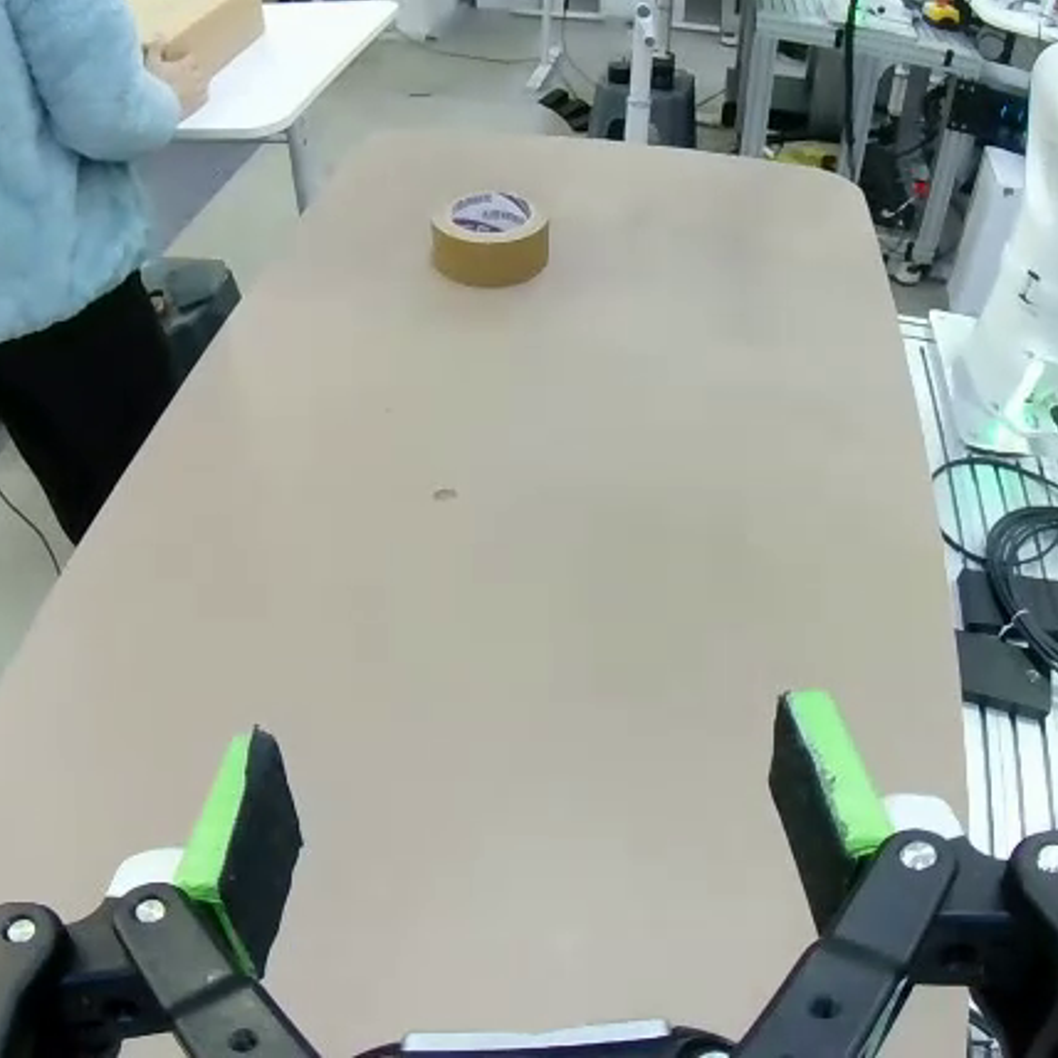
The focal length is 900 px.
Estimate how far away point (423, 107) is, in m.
3.28
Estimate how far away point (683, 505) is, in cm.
60.7
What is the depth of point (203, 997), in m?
0.08
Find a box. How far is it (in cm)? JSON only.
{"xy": [213, 21], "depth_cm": 120.7}
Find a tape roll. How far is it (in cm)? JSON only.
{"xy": [488, 236], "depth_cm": 77.5}
